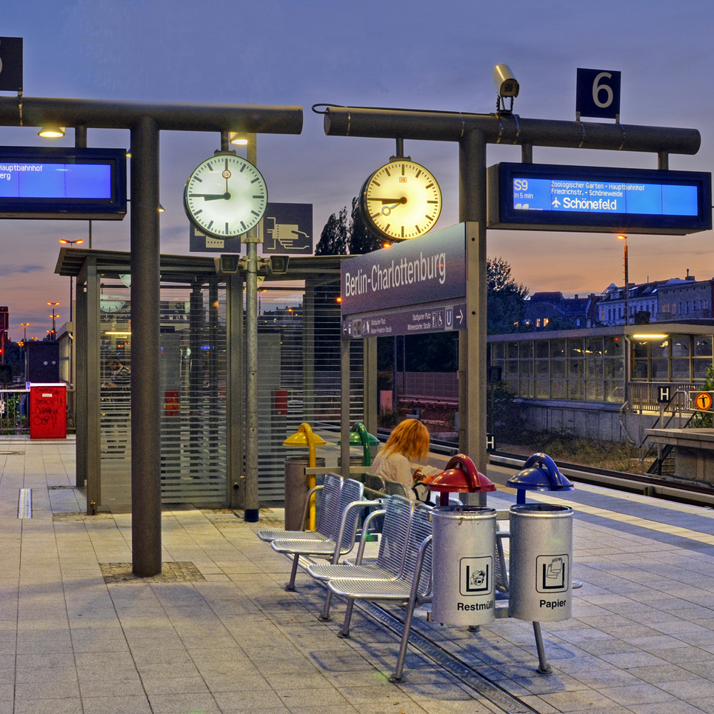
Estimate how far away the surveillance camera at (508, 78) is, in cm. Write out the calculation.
Edges: (500, 63), (512, 97)
Real size ≈ 26.8 cm
Apparent size = √((512 − 500)² + (97 − 63)²) = 36 px
Focal length ≈ 990 px
Depth = focal length × real size ÷ apparent size = 990 × 26.8 ÷ 36 = 737.0 cm
